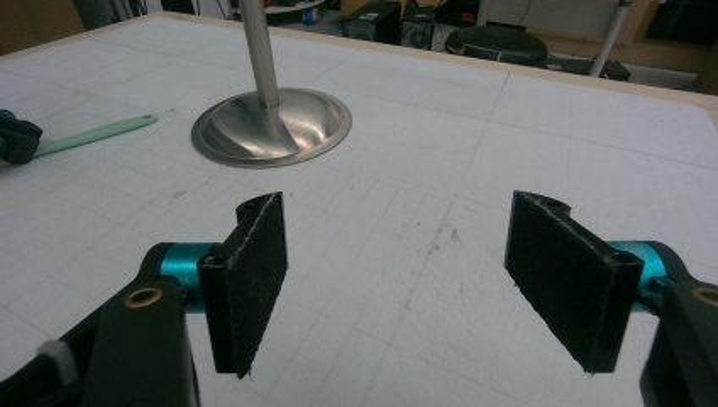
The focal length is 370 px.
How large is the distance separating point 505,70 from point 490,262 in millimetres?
313

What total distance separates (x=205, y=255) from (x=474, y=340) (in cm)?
15.4

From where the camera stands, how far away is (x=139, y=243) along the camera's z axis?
235 millimetres

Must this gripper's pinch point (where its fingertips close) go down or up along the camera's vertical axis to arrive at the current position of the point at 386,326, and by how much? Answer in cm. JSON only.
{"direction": "down", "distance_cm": 5.5}

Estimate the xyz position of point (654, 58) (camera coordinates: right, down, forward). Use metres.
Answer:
(1.638, -0.804, 2.016)

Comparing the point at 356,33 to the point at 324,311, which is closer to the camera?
the point at 324,311

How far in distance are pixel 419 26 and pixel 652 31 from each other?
133.0 cm

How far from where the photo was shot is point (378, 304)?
0.657 feet

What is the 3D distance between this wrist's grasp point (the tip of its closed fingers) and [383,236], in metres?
0.126

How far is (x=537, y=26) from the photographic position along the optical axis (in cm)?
169.4

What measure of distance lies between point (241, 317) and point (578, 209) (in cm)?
25.6

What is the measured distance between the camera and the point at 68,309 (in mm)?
199

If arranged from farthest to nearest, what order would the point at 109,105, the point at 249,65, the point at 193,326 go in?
the point at 249,65 > the point at 109,105 > the point at 193,326

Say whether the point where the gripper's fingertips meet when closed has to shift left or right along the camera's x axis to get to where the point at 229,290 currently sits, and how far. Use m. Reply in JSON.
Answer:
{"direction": "left", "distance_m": 0.033}

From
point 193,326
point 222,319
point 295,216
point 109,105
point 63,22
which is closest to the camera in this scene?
point 222,319

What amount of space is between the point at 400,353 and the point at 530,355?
6.3cm

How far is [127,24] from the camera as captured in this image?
0.613 meters

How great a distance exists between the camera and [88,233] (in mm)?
242

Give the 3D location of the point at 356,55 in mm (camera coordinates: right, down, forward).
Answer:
(-2, -198, 489)

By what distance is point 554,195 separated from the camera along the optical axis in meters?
0.268

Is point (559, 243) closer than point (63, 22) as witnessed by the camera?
Yes

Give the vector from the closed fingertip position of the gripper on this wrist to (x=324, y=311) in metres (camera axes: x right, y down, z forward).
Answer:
(-0.027, 0.049, 0.085)

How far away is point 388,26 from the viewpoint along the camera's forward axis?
5.844ft

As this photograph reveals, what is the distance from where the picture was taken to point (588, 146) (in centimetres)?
31.6

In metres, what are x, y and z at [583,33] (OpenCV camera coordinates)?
(1.013, -0.769, 1.639)

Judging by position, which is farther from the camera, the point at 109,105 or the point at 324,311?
the point at 109,105

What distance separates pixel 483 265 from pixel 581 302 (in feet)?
0.491
